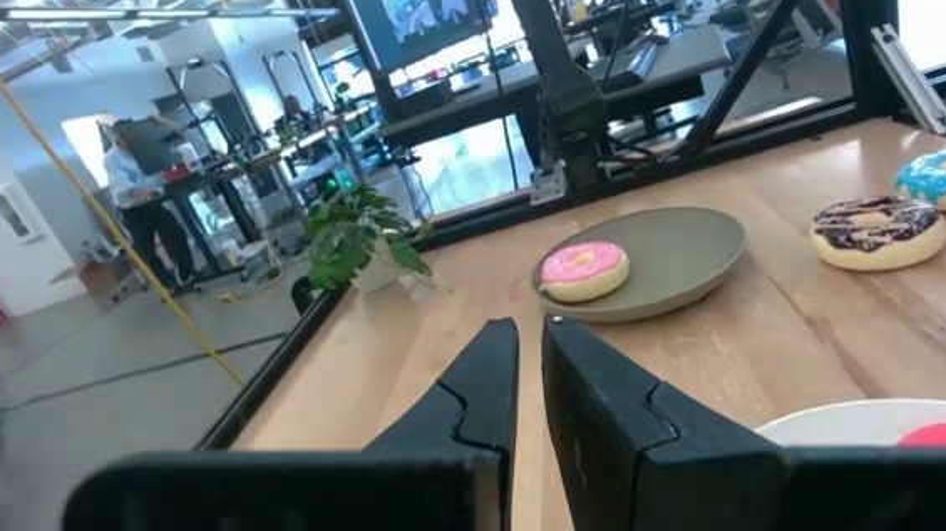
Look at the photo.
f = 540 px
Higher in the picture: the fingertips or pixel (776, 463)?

The fingertips.

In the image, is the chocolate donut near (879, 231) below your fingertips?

No.

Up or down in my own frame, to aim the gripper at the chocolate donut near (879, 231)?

Down.

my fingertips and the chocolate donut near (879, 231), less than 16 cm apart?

No.

